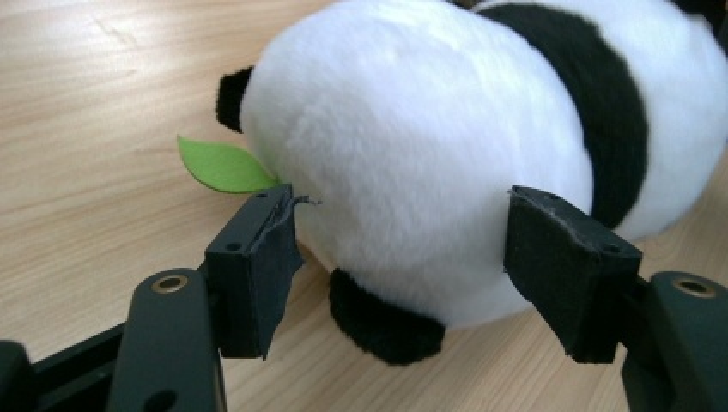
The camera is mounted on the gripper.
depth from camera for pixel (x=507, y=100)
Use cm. around 12.8 cm
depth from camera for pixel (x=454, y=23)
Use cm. around 13.6 cm
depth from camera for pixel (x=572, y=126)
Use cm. around 13.8 cm
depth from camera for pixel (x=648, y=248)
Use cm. around 27.1 cm
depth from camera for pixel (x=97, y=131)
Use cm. around 18.8 cm
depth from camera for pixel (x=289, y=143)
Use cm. around 13.4 cm
